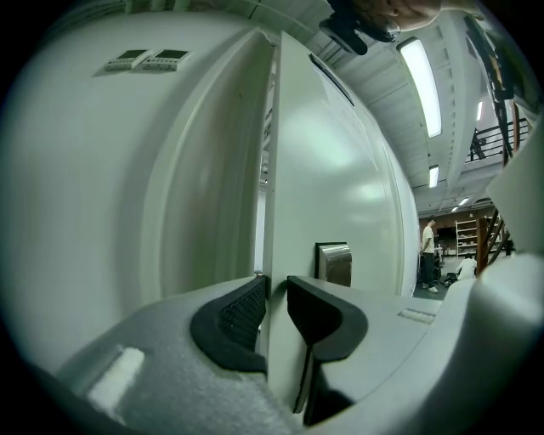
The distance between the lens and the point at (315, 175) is 0.142 m.
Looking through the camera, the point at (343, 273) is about 0.135 m away.
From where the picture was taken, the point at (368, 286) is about 0.189 m away.
